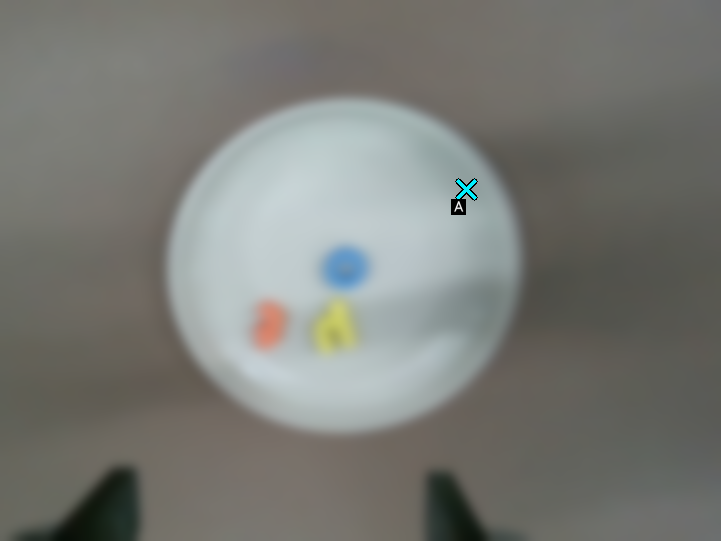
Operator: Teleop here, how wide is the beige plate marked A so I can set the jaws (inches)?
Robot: approximately 7.9 inches
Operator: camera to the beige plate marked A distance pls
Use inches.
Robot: approximately 10.6 inches
